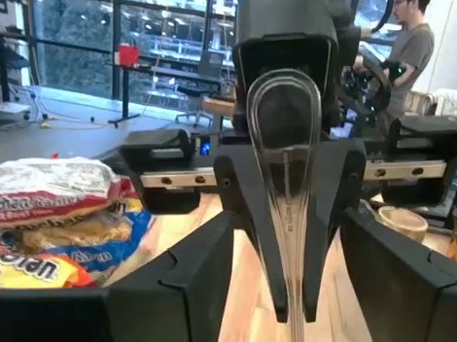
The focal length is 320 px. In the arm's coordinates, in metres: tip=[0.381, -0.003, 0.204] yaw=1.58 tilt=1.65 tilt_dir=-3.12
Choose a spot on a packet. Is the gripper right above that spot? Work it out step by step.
Packet: at (29, 190)
Spot straight below the gripper: (278, 296)
Gap right in the picture ~ -0.194 m
Gap up in the picture ~ 0.139 m
Picture right, in the arm's axes = (cos(yaw), sin(yaw)) = (cos(1.58), sin(1.58)) = (-0.009, 1.000)
Picture up, in the arm's axes = (-sin(yaw), cos(yaw)) = (-1.000, -0.009)
Move = gap right * picture right + gap up * picture up = -0.194 * (-0.009, 1.000) + 0.139 * (-1.000, -0.009) = (-0.137, -0.195) m
New position = tip + move = (0.381, -0.003) + (-0.137, -0.195) = (0.244, -0.198) m
Length of the move = sqrt((-0.137)**2 + (-0.195)**2) = 0.238 m
Lined up (within 0.02 m)? 0.238 >= 0.02, so no
